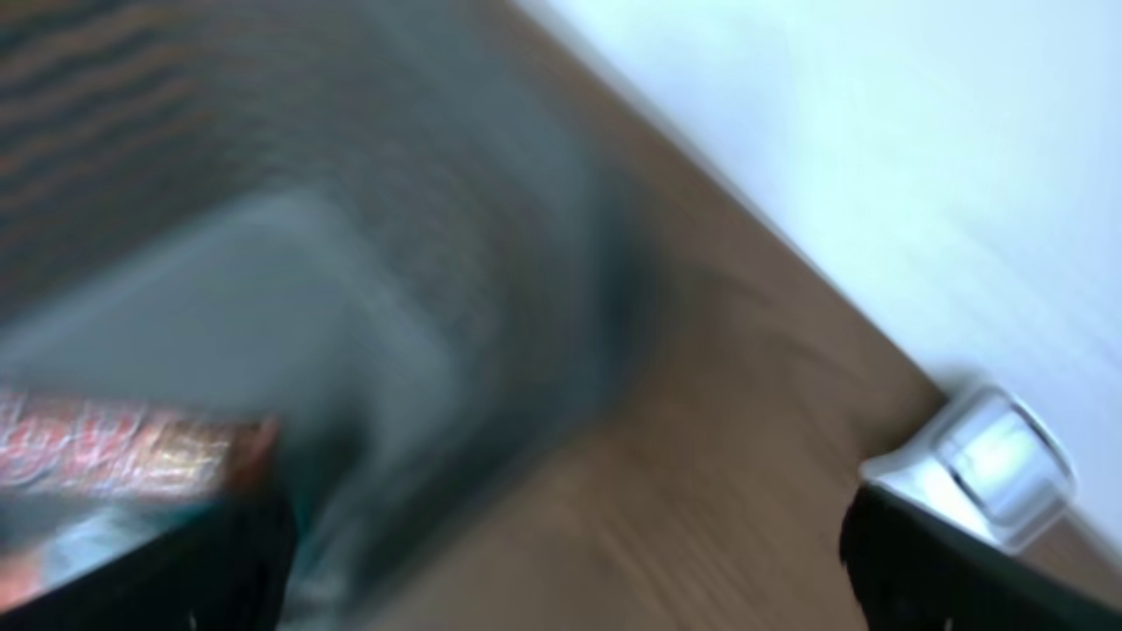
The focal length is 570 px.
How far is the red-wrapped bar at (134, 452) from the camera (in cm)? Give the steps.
Physical size ~ 5.7 cm
Endpoints: (129, 497), (140, 403)
Size in the image = sqrt((140 - 129)**2 + (497 - 403)**2) = 95 px
Distance = focal length * physical size / size in the image = 570 * 5.7 / 95 = 34.2 cm
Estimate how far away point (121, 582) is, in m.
0.062
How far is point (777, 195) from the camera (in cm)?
53.8
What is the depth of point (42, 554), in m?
0.305
